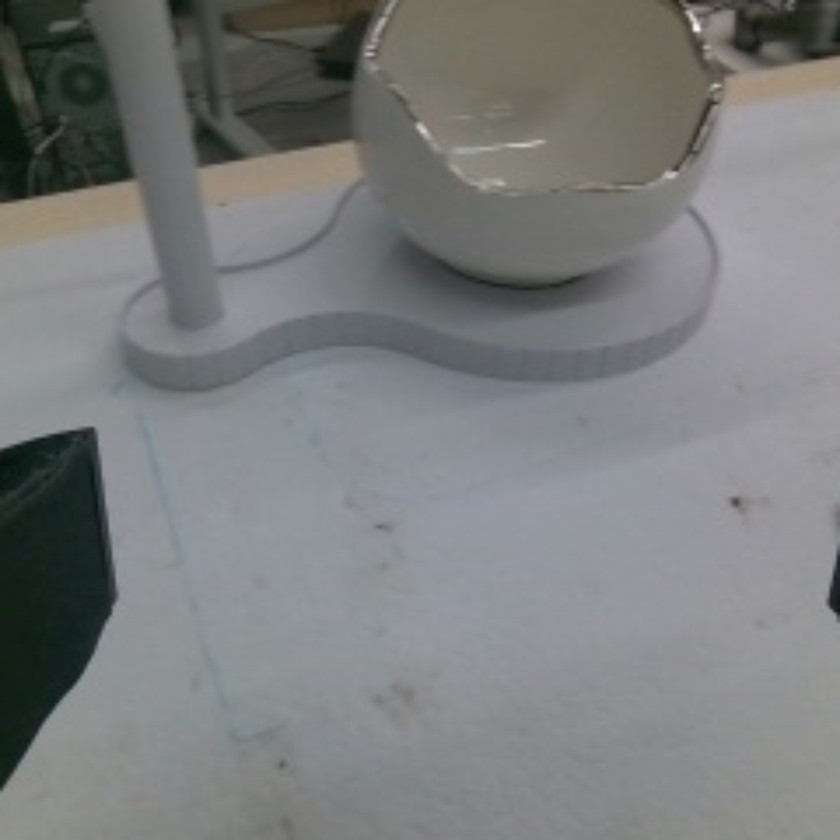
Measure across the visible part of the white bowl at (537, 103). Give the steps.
Real size ≈ 12.1 cm
Edge pixels: (358, 143), (708, 143)
Size in the image = 708 - 358 = 350 px
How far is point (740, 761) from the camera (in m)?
0.19
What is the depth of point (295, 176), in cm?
43.3
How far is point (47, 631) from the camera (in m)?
0.07
